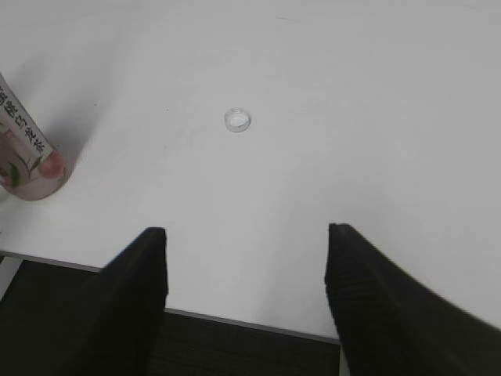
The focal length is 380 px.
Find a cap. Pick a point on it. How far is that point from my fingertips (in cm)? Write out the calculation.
Where the fingertips would meet: at (248, 254), depth ≈ 12.1 cm
Cap: at (236, 119), depth ≈ 47.0 cm
Ahead = object depth - fingertip depth = 47.0 - 12.1 = 34.9 cm
Right of the fingertips ≈ -1.8 cm
Down from the fingertips ≈ -9.2 cm
Total distance = sqrt(ahead^2 + right^2 + down^2) = sqrt(34.9^2 + (-1.8)^2 + (-9.2)^2) = 36.1 cm
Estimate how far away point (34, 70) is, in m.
0.54
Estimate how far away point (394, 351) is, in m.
0.07
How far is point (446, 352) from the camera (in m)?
0.06
